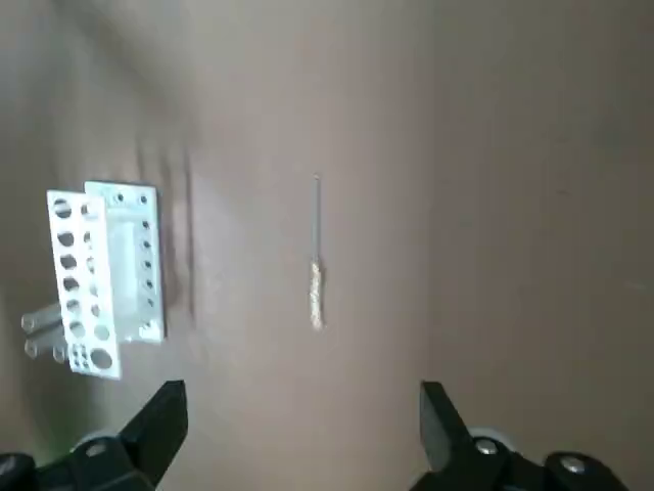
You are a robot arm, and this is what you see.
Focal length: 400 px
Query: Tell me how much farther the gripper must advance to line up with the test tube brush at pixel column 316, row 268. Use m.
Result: About 0.338 m, forward only.
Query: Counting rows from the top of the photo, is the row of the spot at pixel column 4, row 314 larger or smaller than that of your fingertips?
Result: The row number is smaller for the spot at pixel column 4, row 314.
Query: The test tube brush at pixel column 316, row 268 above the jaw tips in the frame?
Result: Yes.
